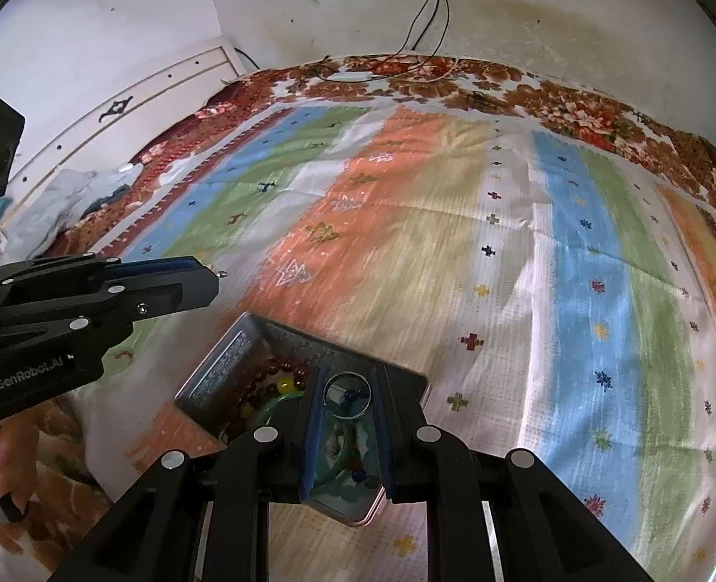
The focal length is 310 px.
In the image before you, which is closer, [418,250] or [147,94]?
[418,250]

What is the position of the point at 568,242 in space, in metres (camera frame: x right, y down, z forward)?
(0.264, -0.063, 0.314)

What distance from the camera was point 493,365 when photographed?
0.763 feet

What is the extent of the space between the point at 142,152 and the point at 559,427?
110.2 centimetres

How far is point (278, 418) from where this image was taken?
3.43 inches

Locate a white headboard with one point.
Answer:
(119, 108)

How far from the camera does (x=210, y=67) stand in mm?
900

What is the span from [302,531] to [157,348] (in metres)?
0.233

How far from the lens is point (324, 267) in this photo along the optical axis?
329 millimetres

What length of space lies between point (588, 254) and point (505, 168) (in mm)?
207

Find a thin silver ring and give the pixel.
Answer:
(348, 393)

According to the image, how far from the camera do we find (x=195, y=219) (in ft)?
1.402

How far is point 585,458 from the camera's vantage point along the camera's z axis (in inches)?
6.52

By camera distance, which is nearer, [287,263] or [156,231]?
[287,263]

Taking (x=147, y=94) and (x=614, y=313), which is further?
(x=147, y=94)

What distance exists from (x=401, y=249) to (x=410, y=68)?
0.841m

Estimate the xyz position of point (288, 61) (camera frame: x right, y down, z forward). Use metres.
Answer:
(-0.278, -0.955, 0.983)

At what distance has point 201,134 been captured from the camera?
70.9 cm

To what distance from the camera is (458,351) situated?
0.813ft
